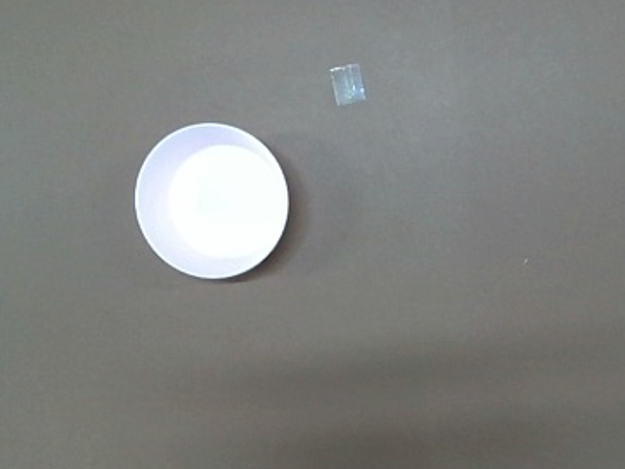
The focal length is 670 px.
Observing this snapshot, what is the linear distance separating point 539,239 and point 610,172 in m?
0.078

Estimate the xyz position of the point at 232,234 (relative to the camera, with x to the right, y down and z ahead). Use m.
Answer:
(-0.064, 0.001, 0.565)

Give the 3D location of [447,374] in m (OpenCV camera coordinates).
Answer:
(0.114, 0.118, 0.551)

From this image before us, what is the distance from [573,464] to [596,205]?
22.1cm

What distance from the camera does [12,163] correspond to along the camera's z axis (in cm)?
58.9

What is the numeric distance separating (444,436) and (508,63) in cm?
31.3

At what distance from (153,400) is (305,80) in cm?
30.0

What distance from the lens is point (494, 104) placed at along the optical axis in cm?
53.3

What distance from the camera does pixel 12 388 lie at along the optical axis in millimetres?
602

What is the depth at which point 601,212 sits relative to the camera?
1.725ft

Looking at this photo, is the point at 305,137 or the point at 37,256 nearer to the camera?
the point at 305,137

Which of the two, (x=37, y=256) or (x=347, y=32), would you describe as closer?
(x=347, y=32)

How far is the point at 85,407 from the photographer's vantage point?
23.42 inches

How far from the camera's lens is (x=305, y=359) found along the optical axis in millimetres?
566

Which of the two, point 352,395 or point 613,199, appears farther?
point 352,395

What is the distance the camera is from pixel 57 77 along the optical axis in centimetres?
57.8

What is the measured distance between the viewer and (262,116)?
55.9 cm
